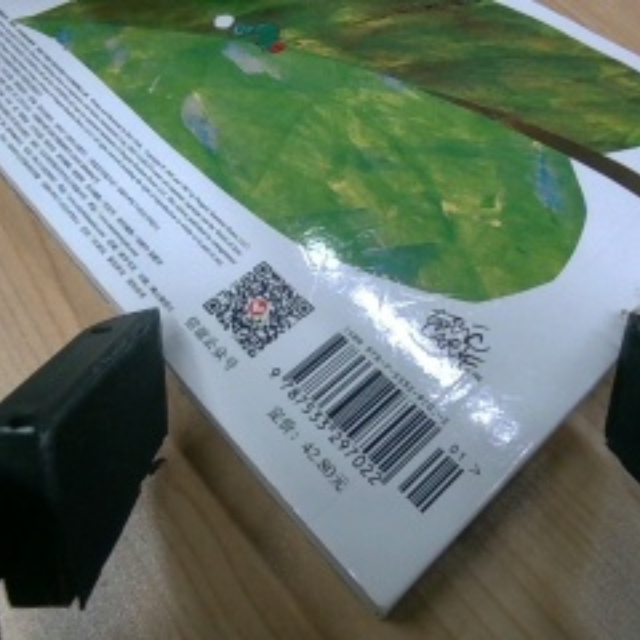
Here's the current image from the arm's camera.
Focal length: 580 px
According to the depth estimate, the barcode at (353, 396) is 10 cm from the camera.
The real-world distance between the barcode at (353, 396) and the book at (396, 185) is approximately 5 cm.
